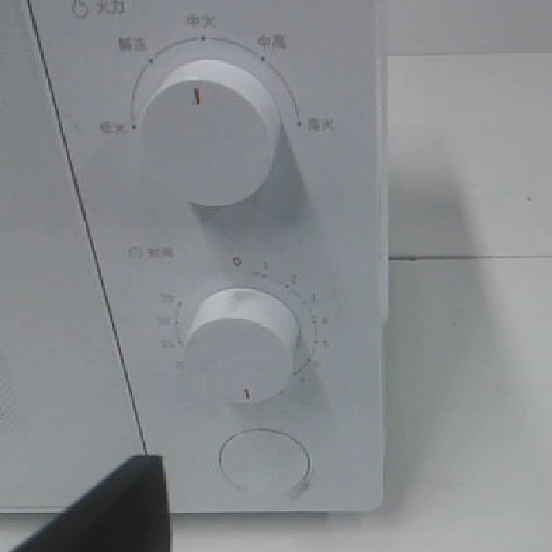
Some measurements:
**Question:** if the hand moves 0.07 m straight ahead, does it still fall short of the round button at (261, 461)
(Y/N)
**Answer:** Y

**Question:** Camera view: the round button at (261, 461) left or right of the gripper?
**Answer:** Left

